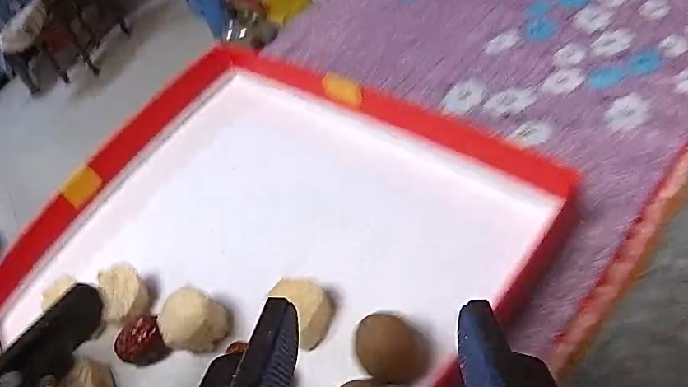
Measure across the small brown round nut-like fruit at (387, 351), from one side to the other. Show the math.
Real size ≈ 2.2 cm
Edges: (368, 373), (410, 326)
Size in pixels = √((410 - 368)² + (373 - 326)²) = 63 px
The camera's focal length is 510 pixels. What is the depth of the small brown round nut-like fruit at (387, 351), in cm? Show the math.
Distance from the camera = focal length · real size / size in pixels = 510 · 2.2 / 63 = 17.8 cm
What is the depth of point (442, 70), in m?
0.298
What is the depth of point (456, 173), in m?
0.227
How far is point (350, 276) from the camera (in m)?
0.210
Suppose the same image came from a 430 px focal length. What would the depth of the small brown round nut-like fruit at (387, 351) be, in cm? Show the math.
Distance from the camera = focal length · real size / size in pixels = 430 · 2.2 / 63 = 15.0 cm
